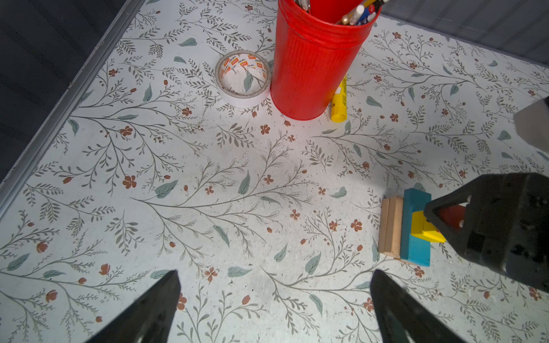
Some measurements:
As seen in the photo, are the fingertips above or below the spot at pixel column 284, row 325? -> Above.
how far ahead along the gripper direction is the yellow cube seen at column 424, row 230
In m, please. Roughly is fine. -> About 0.11 m.
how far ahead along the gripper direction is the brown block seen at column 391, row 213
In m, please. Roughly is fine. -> About 0.16 m.
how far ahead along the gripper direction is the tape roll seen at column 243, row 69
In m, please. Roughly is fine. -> About 0.33 m.
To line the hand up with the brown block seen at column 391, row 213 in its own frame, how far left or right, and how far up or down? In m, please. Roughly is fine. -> 0.17 m right and 0.08 m down.
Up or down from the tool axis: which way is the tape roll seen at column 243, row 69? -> Up.
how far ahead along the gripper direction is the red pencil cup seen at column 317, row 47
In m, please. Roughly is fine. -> About 0.18 m.
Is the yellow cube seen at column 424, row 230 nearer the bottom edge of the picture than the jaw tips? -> No.
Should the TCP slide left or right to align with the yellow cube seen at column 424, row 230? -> Right.
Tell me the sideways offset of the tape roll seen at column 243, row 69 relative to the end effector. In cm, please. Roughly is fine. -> 5 cm left.
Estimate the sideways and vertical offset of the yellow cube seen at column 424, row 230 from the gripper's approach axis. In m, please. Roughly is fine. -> 0.18 m right and 0.07 m down.
